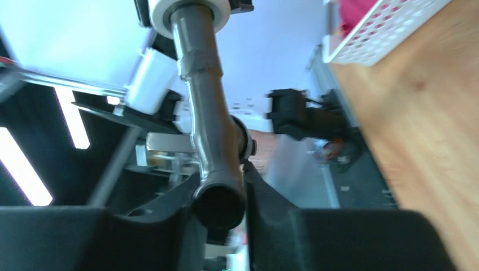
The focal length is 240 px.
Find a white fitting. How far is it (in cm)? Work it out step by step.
Pixel: (157, 73)
Endpoints: (135, 75), (167, 89)
Size in the image = √((167 − 135)² + (89 − 75)²) = 35 px
Actual size ≈ 5.5 cm
Distance from the camera = focal length × actual size / size in the image = 240 × 5.5 / 35 = 37.7 cm
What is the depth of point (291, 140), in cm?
78.3
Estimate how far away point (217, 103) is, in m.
0.097
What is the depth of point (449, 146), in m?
0.265
